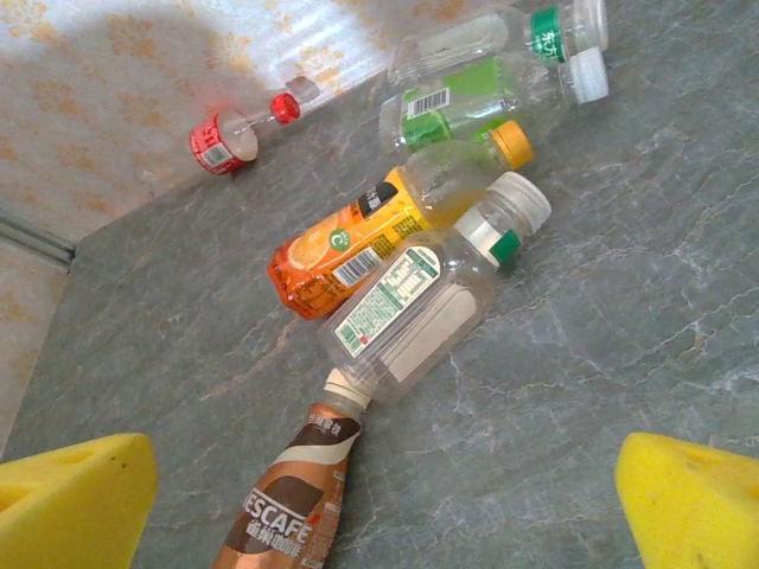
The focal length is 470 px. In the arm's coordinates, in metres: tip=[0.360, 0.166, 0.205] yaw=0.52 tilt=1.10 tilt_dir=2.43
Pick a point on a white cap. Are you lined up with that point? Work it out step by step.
White cap: pixel (528, 200)
Going straight down, the gripper lands at: (587, 516)
Offset right in the picture: about 0.011 m (as if seen from straight overhead; perspective puts the point's pixel left of the landing spot)
Offset up in the picture: about 0.166 m
Picture right, in the arm's axes = (cos(yaw), sin(yaw)) = (cos(0.52), sin(0.52)) = (0.868, 0.497)
Picture up, in the arm's axes = (-sin(yaw), cos(yaw)) = (-0.497, 0.868)
Move = offset right * picture right + offset up * picture up = 0.011 * (0.868, 0.497) + 0.166 * (-0.497, 0.868) = (-0.073, 0.150) m
New position = tip + move = (0.360, 0.166) + (-0.073, 0.150) = (0.287, 0.316) m
Length of the move = sqrt((-0.073)^2 + 0.150^2) = 0.167 m
Lined up (within 0.02 m)? 0.167 >= 0.02, so no
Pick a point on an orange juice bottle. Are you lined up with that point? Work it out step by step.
Orange juice bottle: pixel (356, 237)
Going straight down, the gripper lands at: (587, 516)
Offset right in the picture: about -0.103 m
Offset up in the picture: about 0.173 m
Picture right, in the arm's axes = (cos(yaw), sin(yaw)) = (cos(0.52), sin(0.52)) = (0.868, 0.497)
Picture up, in the arm's axes = (-sin(yaw), cos(yaw)) = (-0.497, 0.868)
Move = offset right * picture right + offset up * picture up = -0.103 * (0.868, 0.497) + 0.173 * (-0.497, 0.868) = (-0.175, 0.099) m
New position = tip + move = (0.360, 0.166) + (-0.175, 0.099) = (0.185, 0.265) m
Length of the move = sqrt((-0.175)^2 + 0.099^2) = 0.201 m
Lined up (within 0.02 m)? 0.201 >= 0.02, so no
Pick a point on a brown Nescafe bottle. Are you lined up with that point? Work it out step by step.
Brown Nescafe bottle: pixel (291, 504)
Going straight down, the gripper lands at: (587, 516)
Offset right in the picture: about -0.147 m
Offset up in the picture: about 0.008 m
Picture right, in the arm's axes = (cos(yaw), sin(yaw)) = (cos(0.52), sin(0.52)) = (0.868, 0.497)
Picture up, in the arm's axes = (-sin(yaw), cos(yaw)) = (-0.497, 0.868)
Move = offset right * picture right + offset up * picture up = -0.147 * (0.868, 0.497) + 0.008 * (-0.497, 0.868) = (-0.132, -0.066) m
New position = tip + move = (0.360, 0.166) + (-0.132, -0.066) = (0.228, 0.100) m
Length of the move = sqrt((-0.132)^2 + (-0.066)^2) = 0.148 m
Lined up (within 0.02 m)? 0.148 >= 0.02, so no
